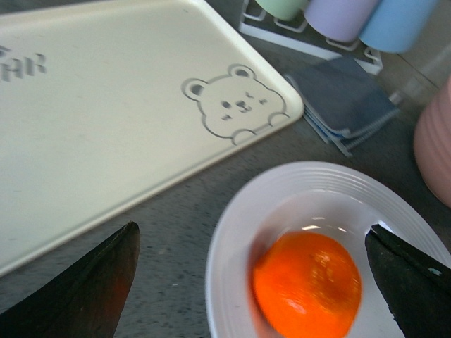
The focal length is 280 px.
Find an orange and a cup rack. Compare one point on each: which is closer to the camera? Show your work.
Orange: pixel (306, 278), depth ≈ 17.4 cm
Cup rack: pixel (293, 34), depth ≈ 41.5 cm
Depths: 17.4 < 41.5
Answer: orange
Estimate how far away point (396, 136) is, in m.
0.363
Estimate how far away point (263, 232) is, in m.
0.224
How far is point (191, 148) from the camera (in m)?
0.281
